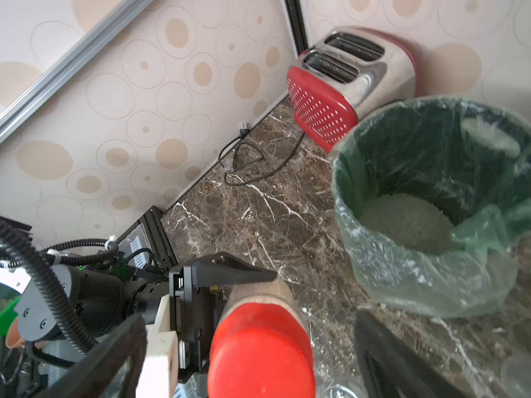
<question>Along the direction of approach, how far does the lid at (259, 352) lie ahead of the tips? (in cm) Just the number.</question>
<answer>1.5</answer>
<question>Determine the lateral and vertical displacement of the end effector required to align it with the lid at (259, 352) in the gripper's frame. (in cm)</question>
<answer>0.5 to the right, then 4.3 down</answer>
